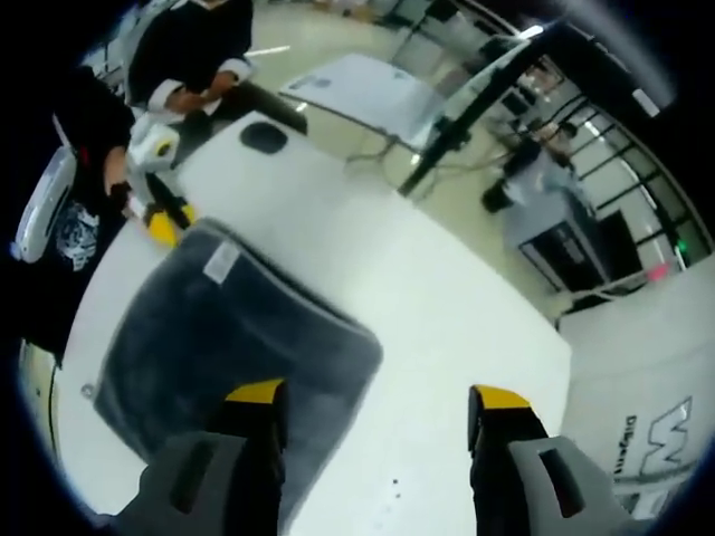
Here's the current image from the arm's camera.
Q1. What's the z-distance of the spot at [171, 299] from the camera? A rough figure will do.
A1. 0.22 m.

Q2. So how far away from us is the spot at [343, 202] in this picture? A rough figure will do.
A2. 0.39 m.

Q3. What's the camera depth reading for the spot at [474, 362]? A rough figure will do.
A3. 0.40 m.

Q4. Estimate the camera's range to the spot at [307, 271]. A rough figure will do.
A4. 0.33 m.

Q5. Determine whether the spot at [346, 92] is located at a distance greater than 0.8 m from the camera.
A5. No.

